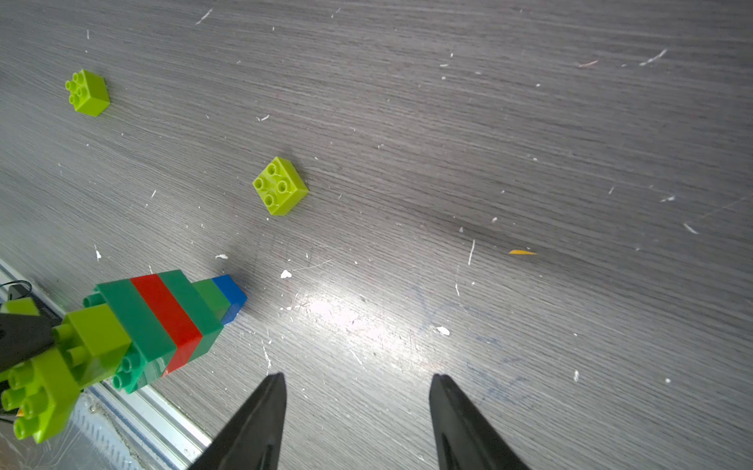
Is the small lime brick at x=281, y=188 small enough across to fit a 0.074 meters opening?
yes
